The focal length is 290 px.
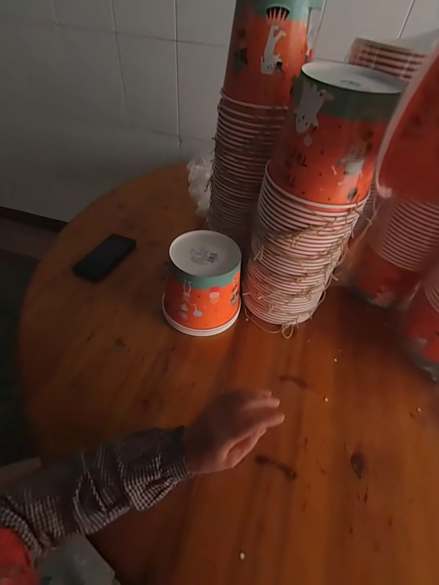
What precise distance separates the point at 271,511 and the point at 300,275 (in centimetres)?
35.3

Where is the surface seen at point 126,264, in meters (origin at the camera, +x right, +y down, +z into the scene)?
(-0.231, -0.070, 0.706)

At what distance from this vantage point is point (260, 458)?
432 millimetres

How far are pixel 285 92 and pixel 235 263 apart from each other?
0.930 ft

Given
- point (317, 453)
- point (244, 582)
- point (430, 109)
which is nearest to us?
point (430, 109)

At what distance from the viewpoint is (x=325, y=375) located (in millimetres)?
541

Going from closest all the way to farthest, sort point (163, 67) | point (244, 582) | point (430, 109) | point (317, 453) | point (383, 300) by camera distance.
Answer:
1. point (430, 109)
2. point (244, 582)
3. point (317, 453)
4. point (383, 300)
5. point (163, 67)

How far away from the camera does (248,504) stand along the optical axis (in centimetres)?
39.2

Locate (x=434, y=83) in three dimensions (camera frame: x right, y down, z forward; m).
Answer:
(0.167, -0.163, 0.226)

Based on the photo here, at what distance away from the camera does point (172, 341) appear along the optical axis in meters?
0.562

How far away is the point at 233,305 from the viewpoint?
0.578 m

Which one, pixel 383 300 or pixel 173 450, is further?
pixel 383 300

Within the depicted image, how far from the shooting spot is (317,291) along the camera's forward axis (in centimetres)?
54.7

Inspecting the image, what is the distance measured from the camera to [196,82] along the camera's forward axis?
1.186 metres

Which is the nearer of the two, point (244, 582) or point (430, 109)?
point (430, 109)

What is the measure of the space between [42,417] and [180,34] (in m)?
1.302

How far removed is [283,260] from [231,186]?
0.210m

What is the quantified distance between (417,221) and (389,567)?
51.6 centimetres

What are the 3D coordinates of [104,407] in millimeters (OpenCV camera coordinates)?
(-190, 190, 468)

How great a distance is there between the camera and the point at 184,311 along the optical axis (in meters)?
0.538

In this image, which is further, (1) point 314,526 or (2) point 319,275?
(2) point 319,275

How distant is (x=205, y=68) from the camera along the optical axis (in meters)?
1.164

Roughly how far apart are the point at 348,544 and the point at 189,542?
0.674ft
